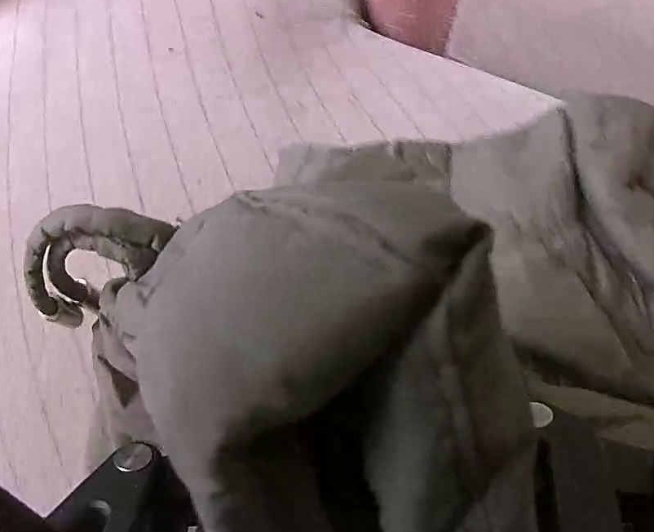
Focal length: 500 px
For this image, determine the depth of the pink quilted sofa seat at (46, 101). Use centimetres. Just the number.
=> 37.2
The point at (567, 16) vs the grey-green quilted puffer jacket at (625, 297), which is nearer the lens?
=> grey-green quilted puffer jacket at (625, 297)
Depth reading at the point at (537, 26) (centimetres)? Just the number.
=> 45.0
What's the range from the camera to the point at (293, 83) (centimetres)? Just the number.
=> 42.8
How much deeper does the point at (336, 66) sit in the image than the point at (412, 284) (centimetres)? Just the number.
=> 38.7
Can you tell how far the point at (148, 82) is from the camera (centimetres)? Just the number.
=> 39.8
the depth at the point at (347, 330) (centimetres)? Just the number.
=> 6.3
